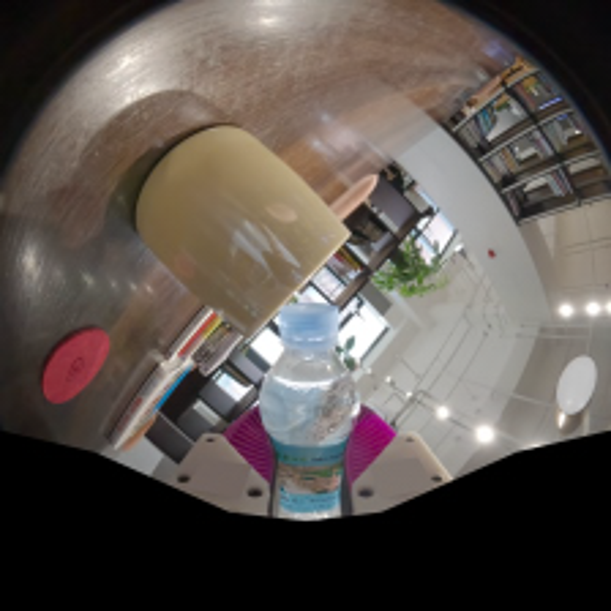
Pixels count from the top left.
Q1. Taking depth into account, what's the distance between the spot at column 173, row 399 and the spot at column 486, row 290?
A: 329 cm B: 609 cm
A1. B

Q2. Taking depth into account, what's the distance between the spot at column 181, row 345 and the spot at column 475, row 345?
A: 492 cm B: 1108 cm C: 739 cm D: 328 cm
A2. A

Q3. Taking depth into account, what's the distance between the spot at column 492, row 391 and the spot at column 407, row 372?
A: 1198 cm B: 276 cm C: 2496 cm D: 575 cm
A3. B

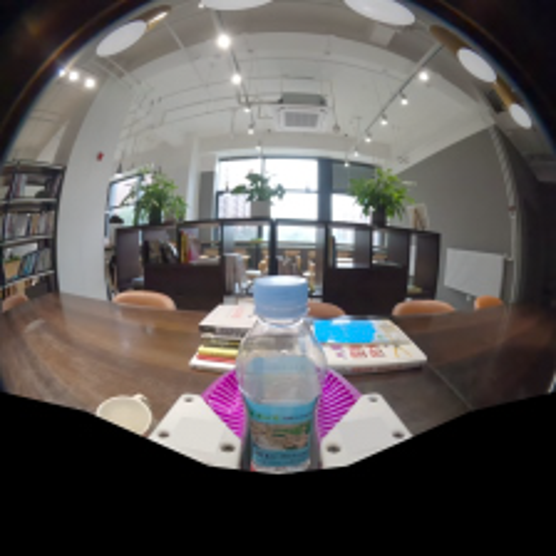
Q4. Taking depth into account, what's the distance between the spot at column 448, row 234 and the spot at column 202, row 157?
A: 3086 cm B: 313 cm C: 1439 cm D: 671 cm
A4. D

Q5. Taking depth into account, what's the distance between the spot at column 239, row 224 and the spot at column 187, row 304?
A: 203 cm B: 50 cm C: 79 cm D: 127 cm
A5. C

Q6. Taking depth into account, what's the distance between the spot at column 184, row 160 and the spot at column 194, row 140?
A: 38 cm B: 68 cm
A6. B

